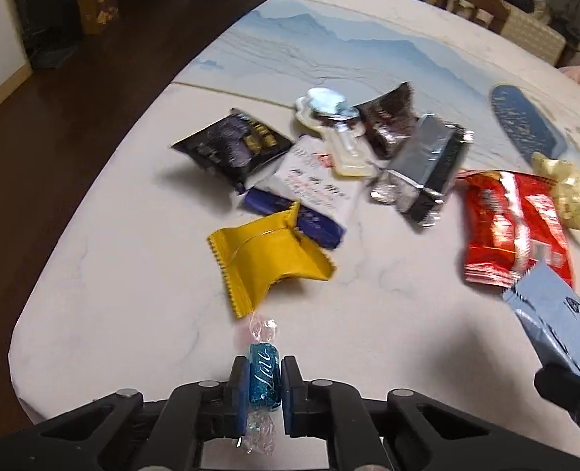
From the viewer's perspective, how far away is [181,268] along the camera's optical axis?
8.00 inches

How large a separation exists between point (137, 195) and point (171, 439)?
0.630 feet

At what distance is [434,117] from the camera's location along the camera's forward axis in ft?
0.955

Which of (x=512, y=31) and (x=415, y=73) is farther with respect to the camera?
(x=512, y=31)

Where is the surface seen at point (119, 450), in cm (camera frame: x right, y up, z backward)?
(-3.7, -4.6, -6.4)

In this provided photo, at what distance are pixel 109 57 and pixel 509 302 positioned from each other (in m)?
2.031

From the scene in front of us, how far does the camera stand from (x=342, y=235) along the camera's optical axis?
0.221 metres

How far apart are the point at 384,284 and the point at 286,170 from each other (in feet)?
0.305

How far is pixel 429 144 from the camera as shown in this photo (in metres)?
0.268

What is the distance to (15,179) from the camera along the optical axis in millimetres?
1119

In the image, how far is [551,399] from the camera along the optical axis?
4.91 inches

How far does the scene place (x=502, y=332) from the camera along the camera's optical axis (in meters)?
0.209

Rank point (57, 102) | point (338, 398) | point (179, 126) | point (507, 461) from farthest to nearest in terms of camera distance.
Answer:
point (57, 102)
point (179, 126)
point (338, 398)
point (507, 461)

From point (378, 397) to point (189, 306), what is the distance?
4.42 inches

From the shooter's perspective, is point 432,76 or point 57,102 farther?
point 57,102

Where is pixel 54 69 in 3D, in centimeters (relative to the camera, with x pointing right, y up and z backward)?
(-120.9, 92.6, -153.9)

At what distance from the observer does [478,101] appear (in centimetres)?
36.8

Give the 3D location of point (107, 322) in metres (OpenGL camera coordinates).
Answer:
(-0.098, -0.045, -0.179)

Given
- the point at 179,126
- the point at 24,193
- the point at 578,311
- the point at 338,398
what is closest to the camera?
the point at 338,398

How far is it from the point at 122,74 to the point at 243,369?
5.919 ft

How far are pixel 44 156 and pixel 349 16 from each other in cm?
126.5

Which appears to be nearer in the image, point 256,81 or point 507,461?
point 507,461

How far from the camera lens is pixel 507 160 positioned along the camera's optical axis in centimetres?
31.5
